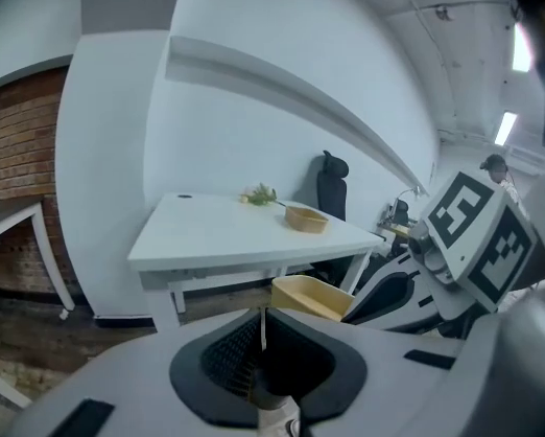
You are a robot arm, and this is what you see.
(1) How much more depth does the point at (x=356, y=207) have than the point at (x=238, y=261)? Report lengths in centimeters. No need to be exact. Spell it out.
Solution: One hundred thirty-eight centimetres.
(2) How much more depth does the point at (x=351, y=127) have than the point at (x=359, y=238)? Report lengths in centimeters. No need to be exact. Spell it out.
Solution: Seventy-three centimetres.
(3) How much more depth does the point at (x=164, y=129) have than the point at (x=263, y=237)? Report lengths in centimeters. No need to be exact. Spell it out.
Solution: Twenty-six centimetres.
